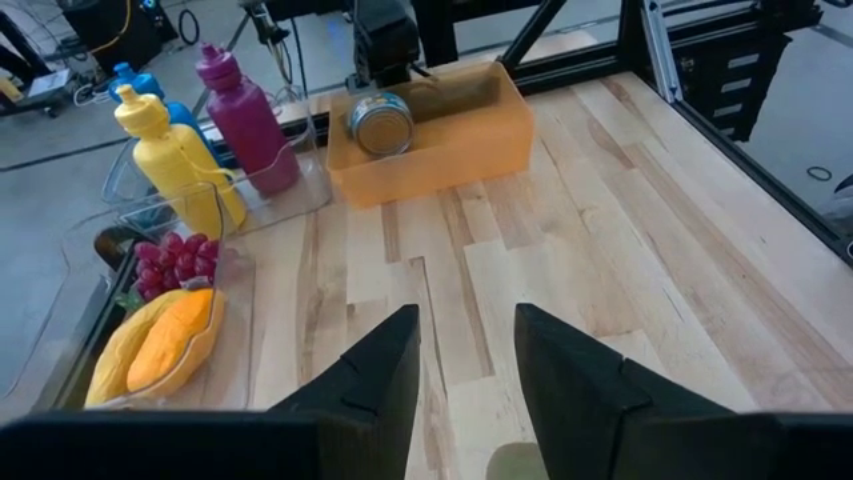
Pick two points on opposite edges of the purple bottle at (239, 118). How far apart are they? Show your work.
True span ≈ 6.8 cm
Endpoints: (219, 129), (268, 104)
Span in pixels = √((268 - 219)² + (129 - 104)²) = 55 px
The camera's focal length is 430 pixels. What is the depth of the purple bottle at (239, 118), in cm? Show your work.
Distance from the camera = focal length × true span / span in pixels = 430 × 6.8 / 55 = 53.2 cm
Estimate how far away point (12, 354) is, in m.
1.741
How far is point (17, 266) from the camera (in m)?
2.188
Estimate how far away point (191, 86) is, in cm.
350.0
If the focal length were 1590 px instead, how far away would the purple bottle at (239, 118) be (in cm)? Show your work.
Distance from the camera = focal length × true span / span in pixels = 1590 × 6.8 / 55 = 196.6 cm
